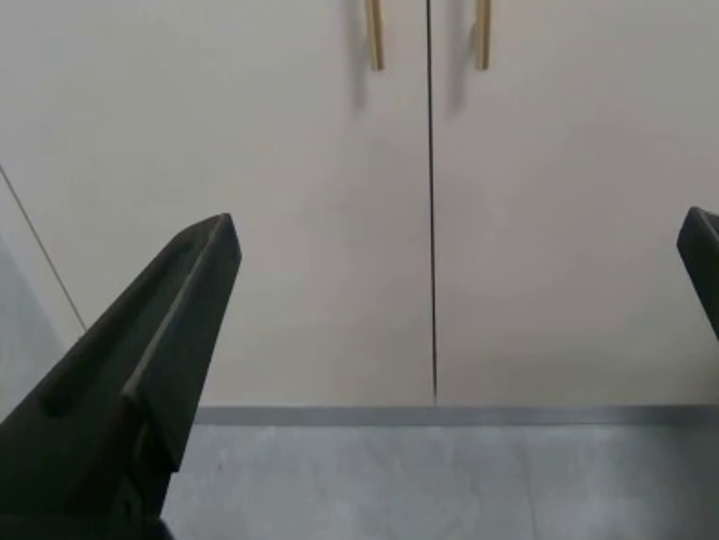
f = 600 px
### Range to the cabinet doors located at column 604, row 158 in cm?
48.7 centimeters

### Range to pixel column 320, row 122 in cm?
49.6 centimeters

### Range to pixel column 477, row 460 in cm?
79.2 centimeters

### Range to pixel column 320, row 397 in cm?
74.6 centimeters

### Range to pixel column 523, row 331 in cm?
63.5 centimeters

